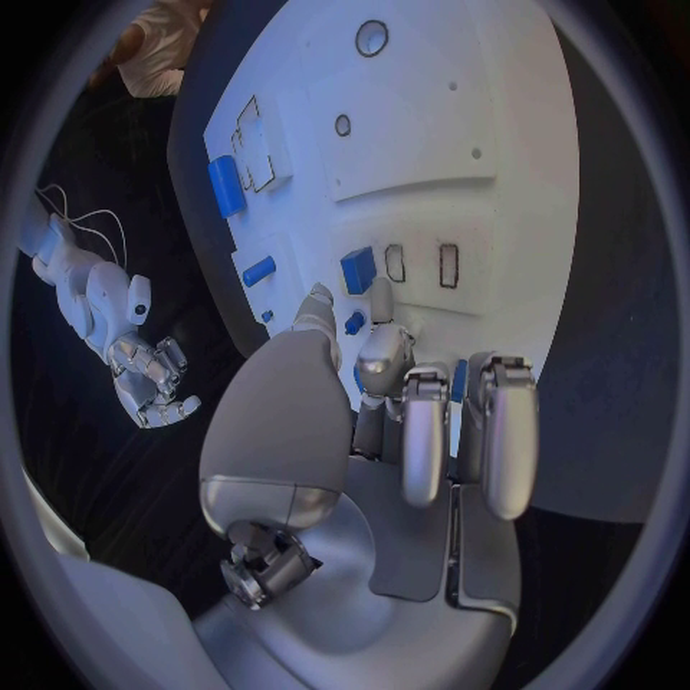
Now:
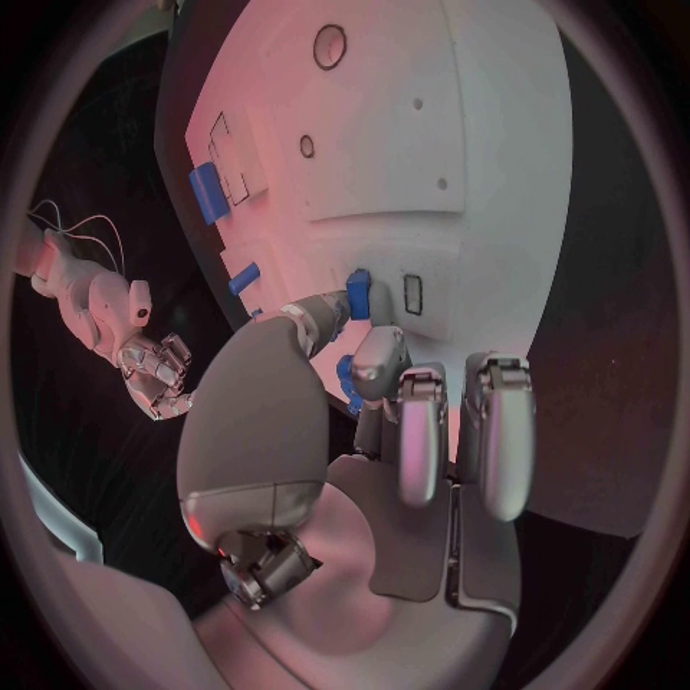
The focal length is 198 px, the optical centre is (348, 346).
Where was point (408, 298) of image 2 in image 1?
[444, 270]
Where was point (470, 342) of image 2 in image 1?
[504, 316]
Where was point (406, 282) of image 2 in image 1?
[442, 253]
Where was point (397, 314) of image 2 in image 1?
[431, 290]
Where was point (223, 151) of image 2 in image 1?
[249, 138]
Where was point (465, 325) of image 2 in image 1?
[498, 297]
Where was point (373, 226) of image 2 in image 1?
[406, 200]
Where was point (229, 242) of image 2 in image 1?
[241, 240]
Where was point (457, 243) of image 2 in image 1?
[490, 211]
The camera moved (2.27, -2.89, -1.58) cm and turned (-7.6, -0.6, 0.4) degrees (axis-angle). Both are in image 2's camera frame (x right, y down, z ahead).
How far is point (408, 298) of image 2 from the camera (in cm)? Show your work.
Match in image 1: (444, 270)
Lens distortion: too large to triangulate
Depth ≈ 12.3 cm
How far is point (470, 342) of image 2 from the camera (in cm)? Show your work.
Match in image 1: (504, 316)
Lens distortion: too large to triangulate
Depth ≈ 11.8 cm
